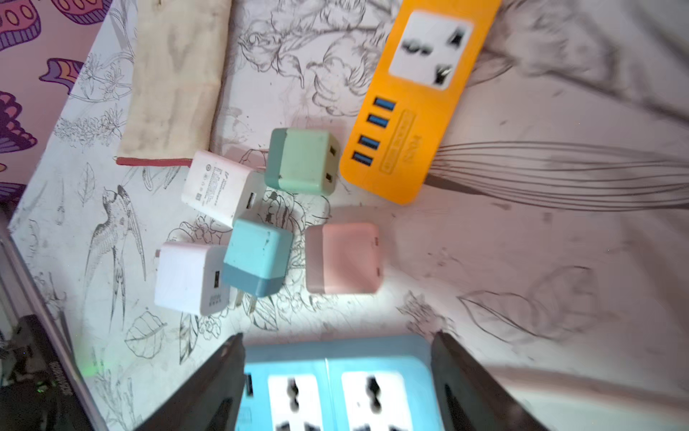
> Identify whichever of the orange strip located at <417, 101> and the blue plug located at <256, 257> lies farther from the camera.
blue plug
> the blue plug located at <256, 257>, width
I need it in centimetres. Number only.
4.6
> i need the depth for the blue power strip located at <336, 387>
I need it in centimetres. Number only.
13.7
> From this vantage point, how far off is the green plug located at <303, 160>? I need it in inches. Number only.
6.5
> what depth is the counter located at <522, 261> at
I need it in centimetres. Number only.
13.8
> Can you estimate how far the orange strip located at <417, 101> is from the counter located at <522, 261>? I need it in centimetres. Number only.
10.4
